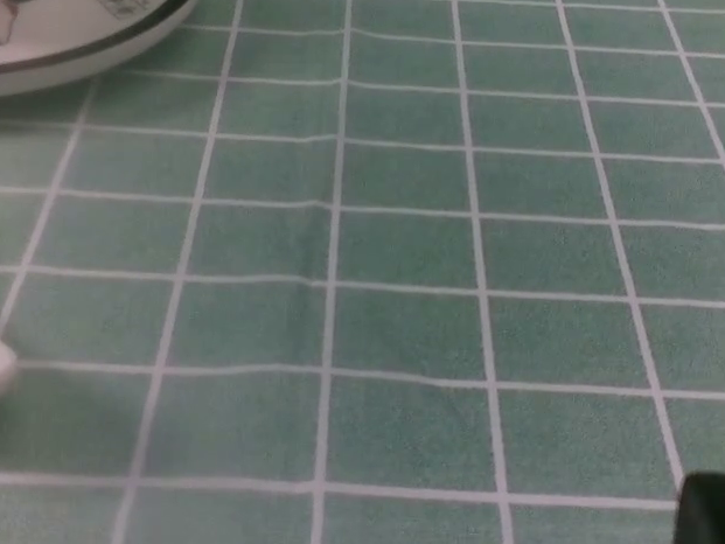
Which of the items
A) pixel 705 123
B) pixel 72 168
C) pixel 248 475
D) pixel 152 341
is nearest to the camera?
pixel 248 475

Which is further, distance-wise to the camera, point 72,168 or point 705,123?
point 705,123

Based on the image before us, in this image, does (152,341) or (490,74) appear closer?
(152,341)

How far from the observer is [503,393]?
308 millimetres

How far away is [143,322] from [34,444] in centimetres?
5.2

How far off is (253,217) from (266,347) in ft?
0.201

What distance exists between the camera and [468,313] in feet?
1.090

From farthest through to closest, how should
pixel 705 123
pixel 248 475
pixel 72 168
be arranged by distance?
pixel 705 123, pixel 72 168, pixel 248 475

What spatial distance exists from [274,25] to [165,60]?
0.054 metres

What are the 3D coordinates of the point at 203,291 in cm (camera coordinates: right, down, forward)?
(-5.0, 0.6, 33.5)

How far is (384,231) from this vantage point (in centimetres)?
36.0

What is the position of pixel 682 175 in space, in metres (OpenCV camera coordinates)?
(0.119, -0.036, 0.391)

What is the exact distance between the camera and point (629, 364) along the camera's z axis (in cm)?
31.8

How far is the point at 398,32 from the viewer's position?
46.1 cm

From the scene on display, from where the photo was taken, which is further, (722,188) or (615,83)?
(615,83)

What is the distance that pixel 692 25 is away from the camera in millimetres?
476

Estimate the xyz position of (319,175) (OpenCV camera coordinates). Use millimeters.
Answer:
(-15, -35, 382)

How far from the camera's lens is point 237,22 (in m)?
0.461

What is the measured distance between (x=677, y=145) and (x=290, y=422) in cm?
20.0

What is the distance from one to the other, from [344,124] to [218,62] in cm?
6.7

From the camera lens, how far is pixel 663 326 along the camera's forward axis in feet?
1.086

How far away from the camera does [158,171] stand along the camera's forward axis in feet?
1.247

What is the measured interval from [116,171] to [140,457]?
129mm
